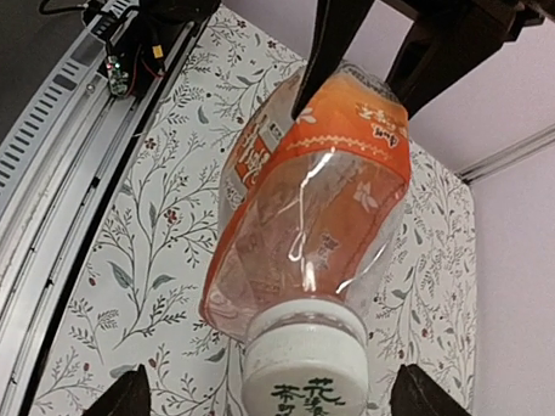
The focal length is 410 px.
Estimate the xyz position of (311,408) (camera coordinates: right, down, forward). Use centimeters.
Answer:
(0.8, 4.4, 8.4)

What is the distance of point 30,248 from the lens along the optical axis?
0.361 metres

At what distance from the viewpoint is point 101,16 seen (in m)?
0.490

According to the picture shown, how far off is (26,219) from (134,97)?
0.676 feet

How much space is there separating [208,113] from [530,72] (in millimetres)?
616

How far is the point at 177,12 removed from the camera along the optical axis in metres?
0.434

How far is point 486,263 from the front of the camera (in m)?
0.819

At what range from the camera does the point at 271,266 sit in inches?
4.47

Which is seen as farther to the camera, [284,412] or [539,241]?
[539,241]

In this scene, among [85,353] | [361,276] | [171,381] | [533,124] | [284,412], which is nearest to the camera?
[284,412]

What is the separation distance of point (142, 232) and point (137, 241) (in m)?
0.012

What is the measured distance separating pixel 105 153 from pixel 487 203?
2.691 feet

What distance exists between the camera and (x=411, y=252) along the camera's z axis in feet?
2.300

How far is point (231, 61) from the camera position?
605mm

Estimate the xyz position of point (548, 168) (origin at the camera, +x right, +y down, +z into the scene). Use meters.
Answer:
(0.589, -0.075, 0.765)

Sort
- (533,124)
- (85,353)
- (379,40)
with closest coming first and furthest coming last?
(85,353) < (379,40) < (533,124)

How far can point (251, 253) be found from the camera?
12.2 centimetres

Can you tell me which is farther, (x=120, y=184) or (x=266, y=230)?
(x=120, y=184)

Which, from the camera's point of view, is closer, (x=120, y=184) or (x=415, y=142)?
(x=120, y=184)

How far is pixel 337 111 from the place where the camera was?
0.399ft

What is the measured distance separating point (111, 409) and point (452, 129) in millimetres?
906

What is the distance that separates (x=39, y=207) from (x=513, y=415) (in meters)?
0.806

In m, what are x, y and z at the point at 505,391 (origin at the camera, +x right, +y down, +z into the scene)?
(0.426, 0.348, 0.646)
